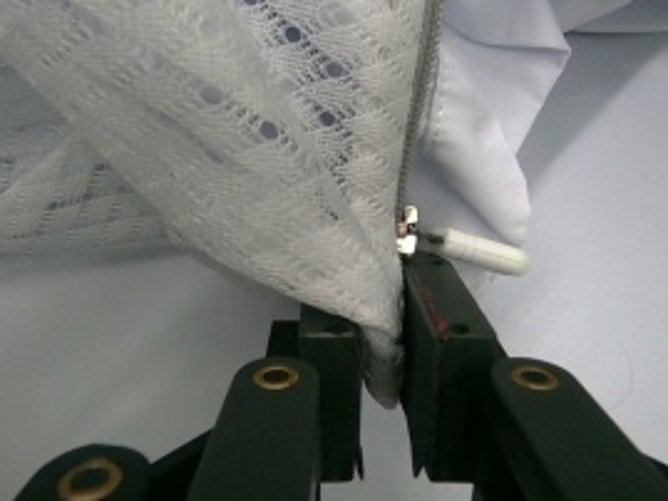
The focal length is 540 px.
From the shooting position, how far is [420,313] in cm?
7.8

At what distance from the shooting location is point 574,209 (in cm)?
14.8

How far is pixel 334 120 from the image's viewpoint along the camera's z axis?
0.247 feet

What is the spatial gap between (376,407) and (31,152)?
3.97 inches

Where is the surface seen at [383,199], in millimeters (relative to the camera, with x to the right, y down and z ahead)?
(7, -8, 81)

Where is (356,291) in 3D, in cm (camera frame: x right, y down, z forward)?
(0.3, 0.6, 7.9)

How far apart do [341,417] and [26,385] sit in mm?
85

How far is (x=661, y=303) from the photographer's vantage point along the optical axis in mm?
140

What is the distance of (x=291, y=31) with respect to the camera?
0.072 metres

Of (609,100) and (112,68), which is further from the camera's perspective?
(609,100)

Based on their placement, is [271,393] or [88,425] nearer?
[271,393]

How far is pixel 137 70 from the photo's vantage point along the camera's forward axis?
0.220 ft

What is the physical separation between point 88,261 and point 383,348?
84mm

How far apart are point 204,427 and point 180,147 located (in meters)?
0.073

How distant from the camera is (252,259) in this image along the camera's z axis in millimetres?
78

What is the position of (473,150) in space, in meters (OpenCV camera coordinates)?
(0.026, -0.019, 0.103)

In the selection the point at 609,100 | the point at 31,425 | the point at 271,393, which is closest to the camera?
the point at 271,393

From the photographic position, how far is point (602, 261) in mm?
143

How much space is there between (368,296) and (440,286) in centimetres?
1.3

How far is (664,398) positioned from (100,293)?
0.457 ft

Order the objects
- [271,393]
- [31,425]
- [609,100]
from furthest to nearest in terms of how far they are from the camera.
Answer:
[609,100] → [31,425] → [271,393]

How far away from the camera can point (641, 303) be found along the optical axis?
14.0 centimetres
